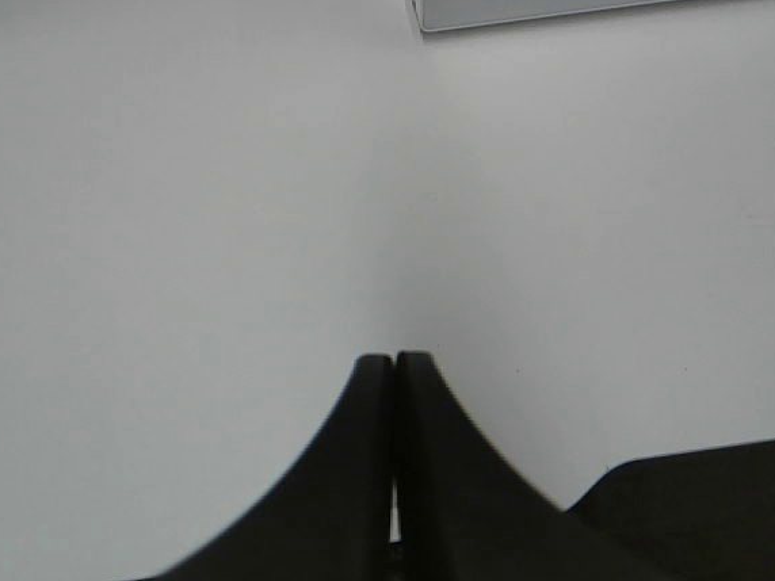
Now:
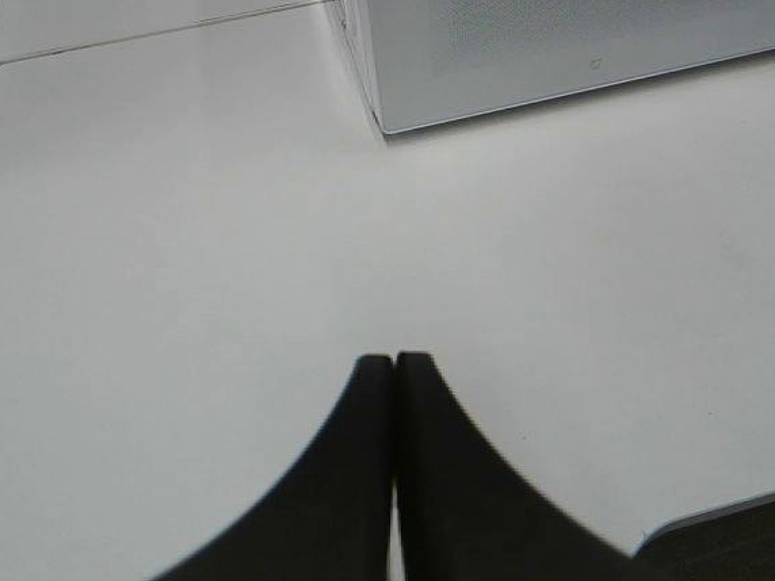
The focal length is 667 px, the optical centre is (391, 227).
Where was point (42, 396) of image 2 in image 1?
[86, 277]
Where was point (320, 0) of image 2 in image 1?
out of view
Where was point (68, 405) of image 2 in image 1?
[111, 289]
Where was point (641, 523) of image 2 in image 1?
[608, 456]
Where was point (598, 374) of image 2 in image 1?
[597, 319]
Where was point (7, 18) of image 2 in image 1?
out of view
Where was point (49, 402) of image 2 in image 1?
[93, 285]
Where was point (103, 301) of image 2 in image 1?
[138, 186]
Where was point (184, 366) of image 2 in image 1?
[218, 264]
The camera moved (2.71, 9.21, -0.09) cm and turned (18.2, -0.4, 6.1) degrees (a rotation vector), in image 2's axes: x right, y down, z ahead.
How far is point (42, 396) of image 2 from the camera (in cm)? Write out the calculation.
Same point in image 1: (86, 277)
Lens distortion: small
Corrected for the turn = (86, 277) rotated by (-18.2, 0.4, -6.1) degrees = (85, 538)
Parallax in y = 538 − 396 = 142 px
Pixels from centre = 538 − 227 = 311 px
Depth = (focal length × move down − pixels from centre × move ahead) / parallax = (667 × 9.21 − 311 × (-0.09)) / 142 = (6143.07 − (-27.99)) / 142 = 6171.06 / 142 = 43.5 cm
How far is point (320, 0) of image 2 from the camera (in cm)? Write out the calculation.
Same point in image 1: out of view, so can't triangulate
Depth by eye ≈ 72.5 cm
